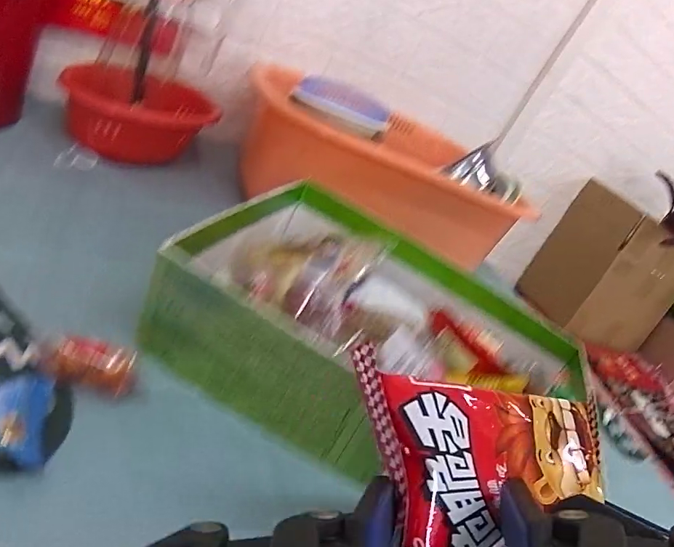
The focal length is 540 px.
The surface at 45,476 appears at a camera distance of 0.209 m.
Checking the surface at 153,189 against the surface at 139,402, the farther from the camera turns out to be the surface at 153,189.
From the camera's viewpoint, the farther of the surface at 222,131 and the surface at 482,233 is the surface at 222,131.
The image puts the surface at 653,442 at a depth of 0.670 m.
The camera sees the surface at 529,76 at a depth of 0.738 m.
